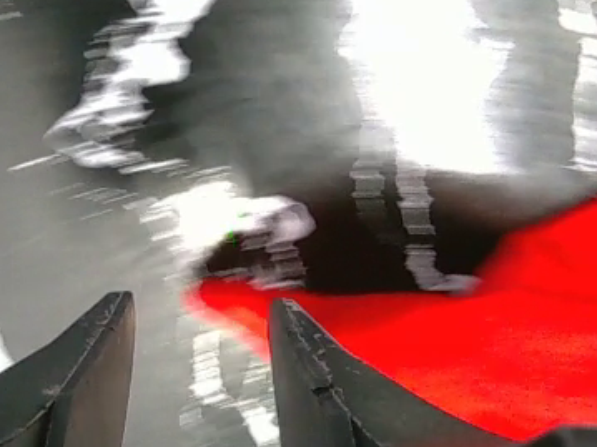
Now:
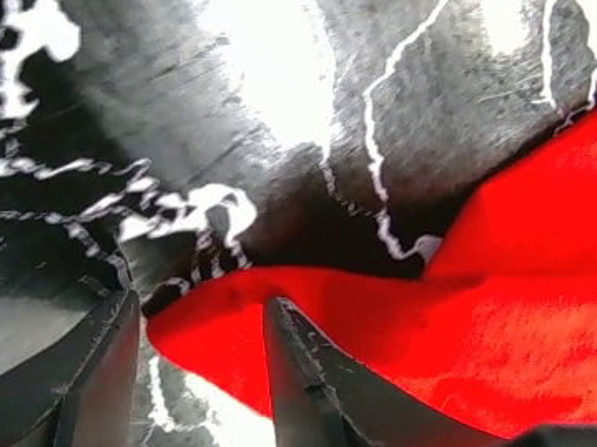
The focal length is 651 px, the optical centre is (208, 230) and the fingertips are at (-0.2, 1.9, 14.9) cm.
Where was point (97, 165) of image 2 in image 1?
[173, 167]
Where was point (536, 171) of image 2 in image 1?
[574, 225]
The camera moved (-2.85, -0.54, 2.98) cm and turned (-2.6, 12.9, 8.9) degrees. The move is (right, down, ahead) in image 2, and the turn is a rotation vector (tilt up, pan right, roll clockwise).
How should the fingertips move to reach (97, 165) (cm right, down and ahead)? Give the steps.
Match in image 1: (173, 167)
Lens distortion: small
Corrected for the turn = (173, 167) rotated by (2.6, -12.9, -8.9) degrees = (9, 152)
Shift in x = 9 - 97 = -88 px
Pixels from centre = 9 - 208 = -199 px
Depth = (focal length * move right - pixels from centre * move ahead) / shift = (651 * (-2.85) - (-199) * 2.98) / (-88) = (-1855.35 - (-593.02)) / (-88) = -1262.33 / (-88) = 14.3 cm
Right of the camera = (x - centre x) * depth / focal length = (97 - 208) * 14.3 / 651 = -2.4 cm
Down from the camera = (y - centre y) * depth / focal length = (165 - 230) * 14.3 / 651 = -1.4 cm
Offset = (right, down, depth) - fingertips = (-2.4, -1.4, 14.3) - (-0.2, 1.9, 14.9) = (-2.2, -3.3, -0.6) cm
Between the fingers? no
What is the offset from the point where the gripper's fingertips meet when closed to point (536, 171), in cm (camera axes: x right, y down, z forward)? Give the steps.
Match in image 1: (574, 225)
Lens distortion: small
Corrected for the turn = (574, 225) rotated by (2.6, -12.9, -8.9) degrees = (395, 156)
Shift in x = 395 - 536 = -141 px
Pixels from centre = 395 - 208 = 187 px
Depth = (focal length * move right - pixels from centre * move ahead) / shift = (651 * (-2.85) - 187 * 2.98) / (-141) = (-1855.35 - 557.26) / (-141) = -2412.61 / (-141) = 17.1 cm
Right of the camera = (x - centre x) * depth / focal length = (536 - 208) * 17.1 / 651 = 8.6 cm
Down from the camera = (y - centre y) * depth / focal length = (171 - 230) * 17.1 / 651 = -1.5 cm
Offset = (right, down, depth) - fingertips = (8.6, -1.5, 17.1) - (-0.2, 1.9, 14.9) = (8.8, -3.4, 2.2) cm
Between the fingers? no
